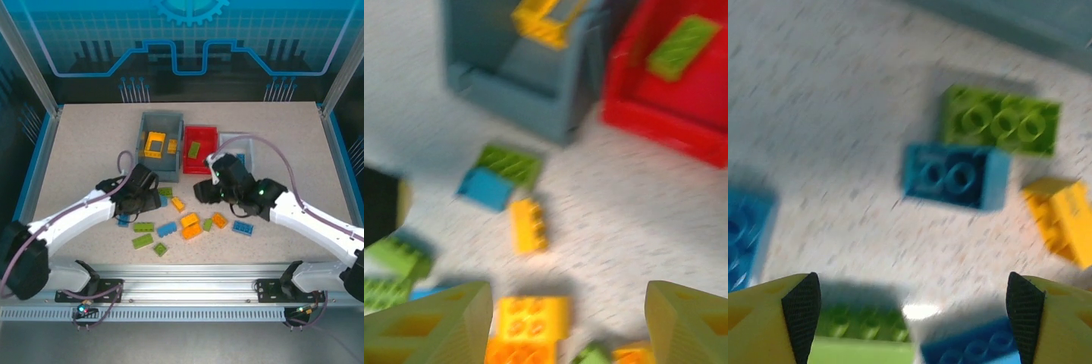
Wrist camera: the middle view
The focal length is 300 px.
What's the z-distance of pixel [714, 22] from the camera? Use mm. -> 304 millimetres
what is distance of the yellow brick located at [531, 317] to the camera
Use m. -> 0.232 metres
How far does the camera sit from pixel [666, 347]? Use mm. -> 74 millimetres
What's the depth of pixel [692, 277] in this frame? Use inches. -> 9.6 inches
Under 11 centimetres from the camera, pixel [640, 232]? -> no
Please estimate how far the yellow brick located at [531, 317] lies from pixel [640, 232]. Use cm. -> 12.0 centimetres
